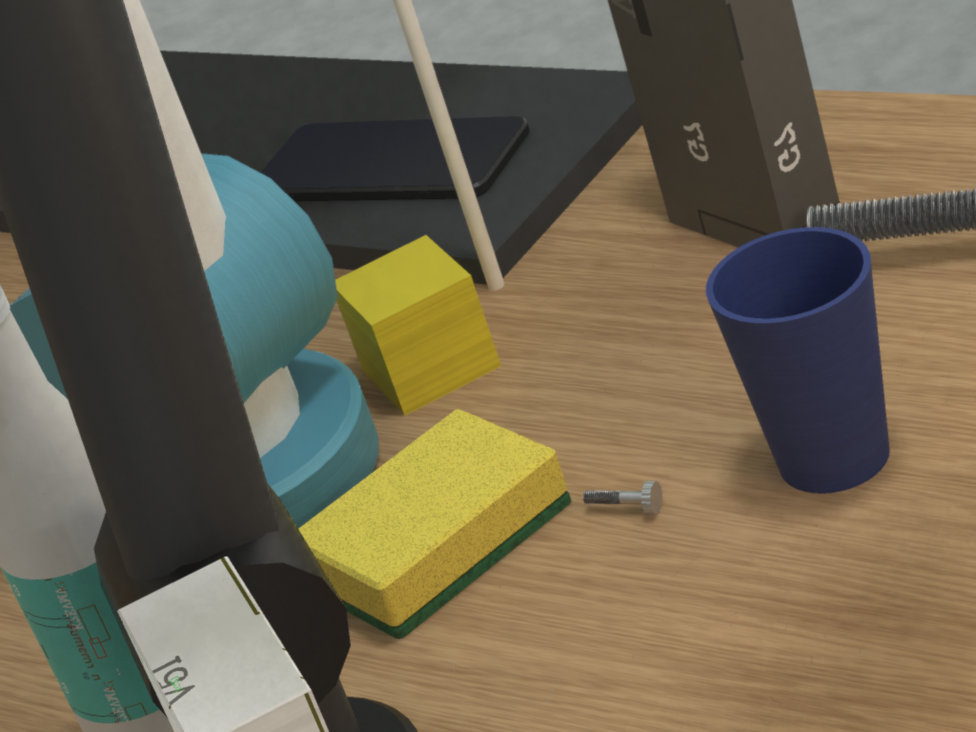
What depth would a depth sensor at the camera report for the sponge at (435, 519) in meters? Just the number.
1.034
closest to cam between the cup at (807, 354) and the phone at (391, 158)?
cup
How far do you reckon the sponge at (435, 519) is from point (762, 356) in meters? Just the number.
0.158
